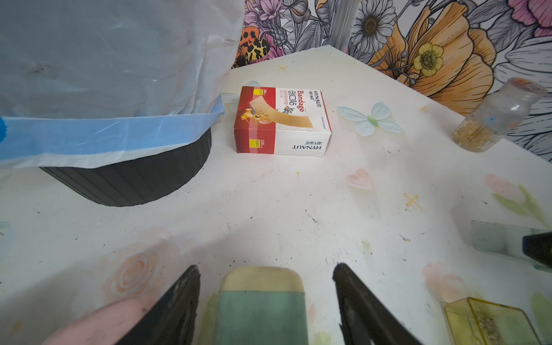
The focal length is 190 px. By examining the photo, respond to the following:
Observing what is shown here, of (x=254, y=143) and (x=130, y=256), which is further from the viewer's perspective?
(x=254, y=143)

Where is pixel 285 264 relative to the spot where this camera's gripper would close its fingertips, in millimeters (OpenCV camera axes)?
(16, 44, 104)

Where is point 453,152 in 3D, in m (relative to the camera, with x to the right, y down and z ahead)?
(0.293, -0.021, 0.309)

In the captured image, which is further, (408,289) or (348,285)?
(408,289)

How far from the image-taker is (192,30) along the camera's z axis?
15.8 cm

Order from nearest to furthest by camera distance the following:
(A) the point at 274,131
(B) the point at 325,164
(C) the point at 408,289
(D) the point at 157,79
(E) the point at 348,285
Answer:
(E) the point at 348,285 → (D) the point at 157,79 → (C) the point at 408,289 → (A) the point at 274,131 → (B) the point at 325,164

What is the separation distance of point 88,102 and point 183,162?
11.1cm

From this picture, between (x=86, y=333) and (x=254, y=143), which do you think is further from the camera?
(x=254, y=143)

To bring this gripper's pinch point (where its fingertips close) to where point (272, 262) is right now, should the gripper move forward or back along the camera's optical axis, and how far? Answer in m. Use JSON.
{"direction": "forward", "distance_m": 0.105}

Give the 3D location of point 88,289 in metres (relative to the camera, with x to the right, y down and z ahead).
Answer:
(-0.168, 0.106, 0.180)

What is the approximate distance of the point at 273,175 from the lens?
0.268m

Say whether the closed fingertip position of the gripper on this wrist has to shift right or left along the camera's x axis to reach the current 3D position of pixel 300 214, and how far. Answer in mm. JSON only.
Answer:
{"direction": "right", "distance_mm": 37}

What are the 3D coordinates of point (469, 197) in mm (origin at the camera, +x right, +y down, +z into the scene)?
(265, 38, 258)

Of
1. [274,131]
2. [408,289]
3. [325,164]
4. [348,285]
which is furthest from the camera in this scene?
[325,164]

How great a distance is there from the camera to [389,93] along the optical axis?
0.412 m

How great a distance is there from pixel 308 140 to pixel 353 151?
0.278 ft

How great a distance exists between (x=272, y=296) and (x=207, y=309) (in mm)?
96

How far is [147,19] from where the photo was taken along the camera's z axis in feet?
0.392

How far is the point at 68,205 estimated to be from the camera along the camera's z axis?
22.9 centimetres

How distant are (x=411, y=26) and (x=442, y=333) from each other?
53.6 cm

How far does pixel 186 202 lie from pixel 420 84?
56.0 cm

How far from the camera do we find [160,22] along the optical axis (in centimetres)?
12.6

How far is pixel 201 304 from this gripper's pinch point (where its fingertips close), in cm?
12.2

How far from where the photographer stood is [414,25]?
429 mm

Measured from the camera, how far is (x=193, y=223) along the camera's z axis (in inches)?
8.74

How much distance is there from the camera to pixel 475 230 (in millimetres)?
229

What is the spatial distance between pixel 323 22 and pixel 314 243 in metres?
0.560
